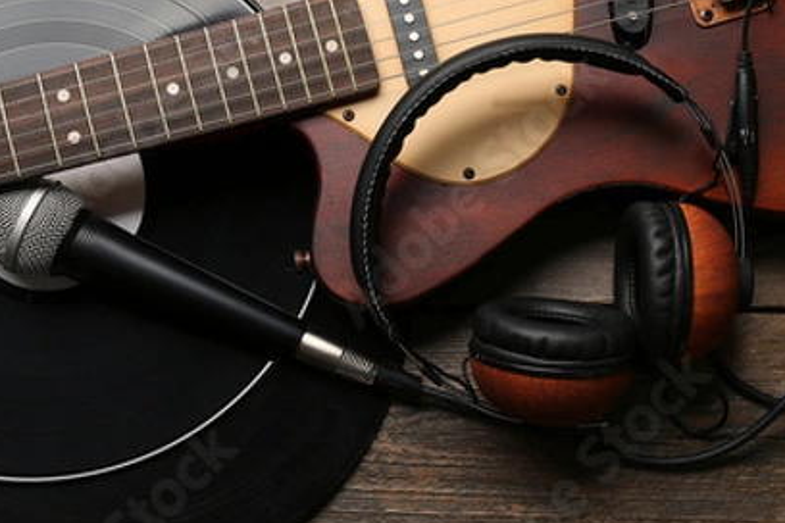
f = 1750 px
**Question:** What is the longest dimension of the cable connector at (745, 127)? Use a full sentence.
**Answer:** The longest side of the cable connector at (745, 127) is approximately 8 cm.

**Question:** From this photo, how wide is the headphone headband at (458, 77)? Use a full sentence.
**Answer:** Side to side, the width of the headphone headband at (458, 77) is about 17 cm.

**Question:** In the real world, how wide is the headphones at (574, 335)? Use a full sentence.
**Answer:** The true width of the headphones at (574, 335) is 19 cm.

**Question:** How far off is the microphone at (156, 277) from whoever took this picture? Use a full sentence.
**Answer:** The camera sees the microphone at (156, 277) at a depth of 94 cm.

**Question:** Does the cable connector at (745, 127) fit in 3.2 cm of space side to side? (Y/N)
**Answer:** Y.

